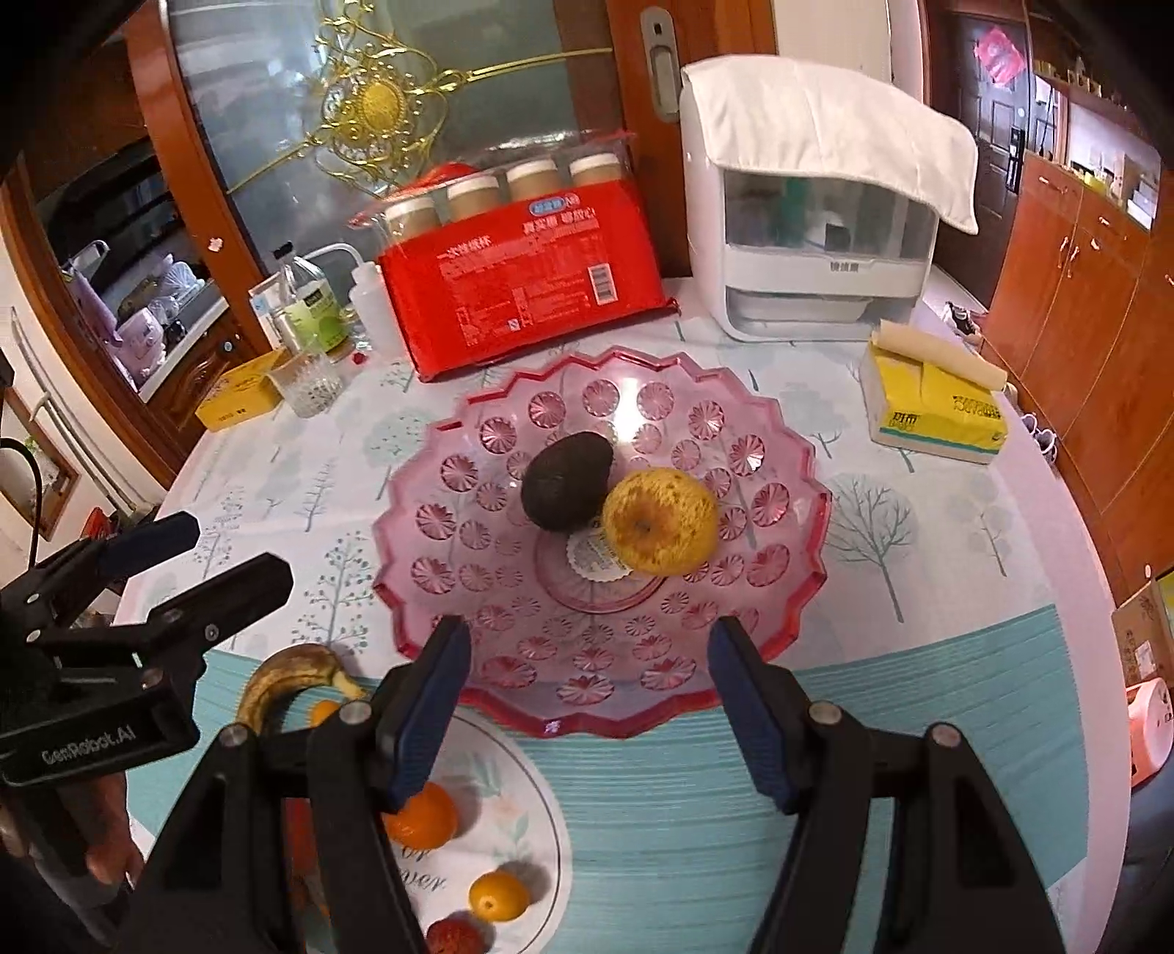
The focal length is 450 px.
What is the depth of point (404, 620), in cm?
22.4
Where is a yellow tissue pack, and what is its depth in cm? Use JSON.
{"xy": [932, 408], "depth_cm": 27.9}
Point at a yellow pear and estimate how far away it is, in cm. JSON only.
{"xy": [661, 519], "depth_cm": 25.1}
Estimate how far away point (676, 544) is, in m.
0.248
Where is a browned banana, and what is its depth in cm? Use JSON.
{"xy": [279, 687], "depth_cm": 25.1}
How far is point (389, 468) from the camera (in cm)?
39.7
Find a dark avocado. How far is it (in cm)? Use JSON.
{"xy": [567, 479], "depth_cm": 28.9}
